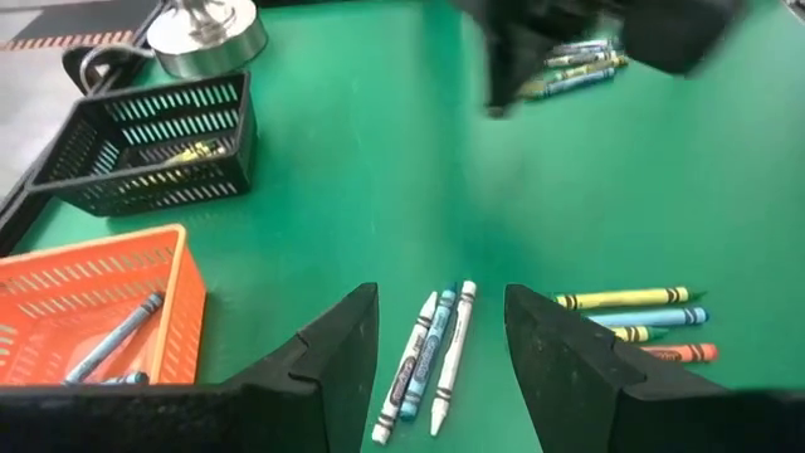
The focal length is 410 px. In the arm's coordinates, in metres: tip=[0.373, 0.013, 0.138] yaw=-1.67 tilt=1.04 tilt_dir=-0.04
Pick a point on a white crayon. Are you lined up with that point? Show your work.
White crayon: at (384, 425)
Where the gripper would land if it went straight down: (453, 431)
Offset right in the picture: about -0.036 m
Offset up in the picture: about 0.002 m
Picture right, in the arm's axes = (cos(yaw), sin(yaw)) = (cos(-1.67), sin(-1.67)) = (-0.099, -0.995)
Picture up, in the arm's axes = (-sin(yaw), cos(yaw)) = (0.995, -0.099)
Move = offset right * picture right + offset up * picture up = -0.036 * (-0.099, -0.995) + 0.002 * (0.995, -0.099) = (0.006, 0.036) m
Target = tip + move = (0.373, 0.013) + (0.006, 0.036) = (0.379, 0.049) m
Distance to move = sqrt(0.006^2 + 0.036^2) = 0.036 m
Lined up (within 0.02 m)? 0.036 >= 0.02, so no
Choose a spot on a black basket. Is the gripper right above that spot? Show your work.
Black basket: at (130, 127)
Where the gripper would land if it went straight down: (453, 431)
Offset right in the picture: about -0.277 m
Offset up in the picture: about 0.256 m
Picture right, in the arm's axes = (cos(yaw), sin(yaw)) = (cos(-1.67), sin(-1.67)) = (-0.099, -0.995)
Picture up, in the arm's axes = (-sin(yaw), cos(yaw)) = (0.995, -0.099)
Move = offset right * picture right + offset up * picture up = -0.277 * (-0.099, -0.995) + 0.256 * (0.995, -0.099) = (0.282, 0.250) m
Target = tip + move = (0.373, 0.013) + (0.282, 0.250) = (0.655, 0.263) m
Distance to move = sqrt(0.282^2 + 0.250^2) = 0.377 m
Lined up (within 0.02 m)? 0.377 >= 0.02, so no
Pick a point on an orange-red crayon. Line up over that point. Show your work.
Orange-red crayon: at (702, 351)
Where the gripper would land if it went straight down: (453, 431)
Offset right in the picture: about 0.140 m
Offset up in the picture: about 0.034 m
Picture right, in the arm's axes = (cos(yaw), sin(yaw)) = (cos(-1.67), sin(-1.67)) = (-0.099, -0.995)
Picture up, in the arm's axes = (-sin(yaw), cos(yaw)) = (0.995, -0.099)
Move = offset right * picture right + offset up * picture up = 0.140 * (-0.099, -0.995) + 0.034 * (0.995, -0.099) = (0.020, -0.143) m
Target = tip + move = (0.373, 0.013) + (0.020, -0.143) = (0.393, -0.130) m
Distance to move = sqrt(0.020^2 + (-0.143)^2) = 0.144 m
Already lined up (within 0.02 m)? 0.144 >= 0.02, so no
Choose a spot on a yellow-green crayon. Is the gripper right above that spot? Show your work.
Yellow-green crayon: at (658, 296)
Where the gripper would land if it went straight down: (453, 431)
Offset right in the picture: about 0.129 m
Offset up in the picture: about 0.069 m
Picture right, in the arm's axes = (cos(yaw), sin(yaw)) = (cos(-1.67), sin(-1.67)) = (-0.099, -0.995)
Picture up, in the arm's axes = (-sin(yaw), cos(yaw)) = (0.995, -0.099)
Move = offset right * picture right + offset up * picture up = 0.129 * (-0.099, -0.995) + 0.069 * (0.995, -0.099) = (0.056, -0.135) m
Target = tip + move = (0.373, 0.013) + (0.056, -0.135) = (0.429, -0.122) m
Distance to move = sqrt(0.056^2 + (-0.135)^2) = 0.146 m
Lined up (within 0.02 m)? 0.146 >= 0.02, so no
